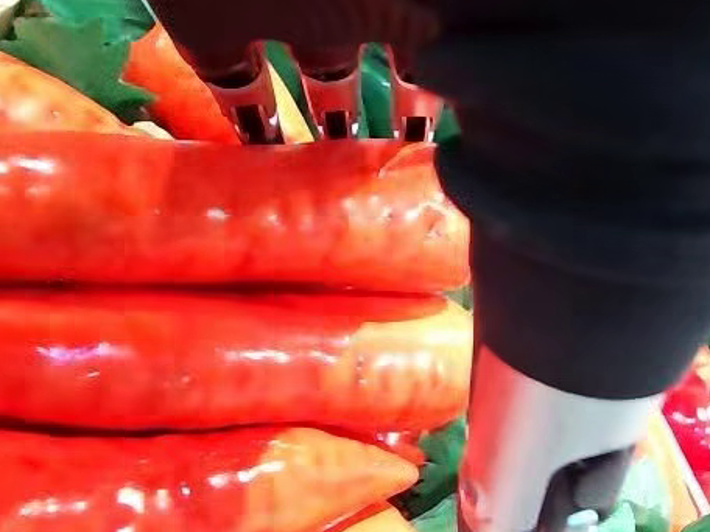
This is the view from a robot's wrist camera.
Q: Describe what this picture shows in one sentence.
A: A close-up of long, glossy red-orange vegetable-like objects lying side by side among green leaves, with dark gripper parts and a black and silver cylindrical part in front of them.
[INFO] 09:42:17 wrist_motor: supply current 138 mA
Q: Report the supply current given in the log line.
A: The supply current is 138 mA.
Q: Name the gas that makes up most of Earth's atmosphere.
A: Nitrogen
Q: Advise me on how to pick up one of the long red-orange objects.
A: Grip it gently across its middle and lift it slowly, as its shiny surface may be slippery.
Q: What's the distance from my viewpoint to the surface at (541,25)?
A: Roughly 1.9 inches from the viewpoint.
